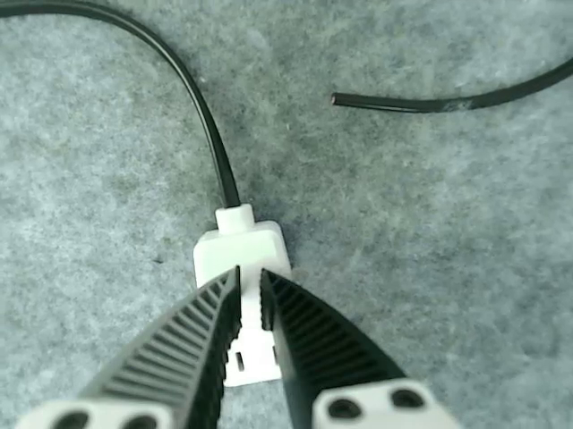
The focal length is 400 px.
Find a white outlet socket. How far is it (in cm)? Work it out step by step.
Pixel: (243, 251)
Endpoints: (231, 207), (263, 381)
Size in pixels = √((263 - 231)² + (381 - 207)²) = 177 px
Physical size ≈ 5.5 cm
Depth = focal length · physical size / size in pixels = 400 · 5.5 / 177 = 12.4 cm
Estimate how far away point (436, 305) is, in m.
0.130
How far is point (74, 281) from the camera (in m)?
0.132
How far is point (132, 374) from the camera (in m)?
0.080
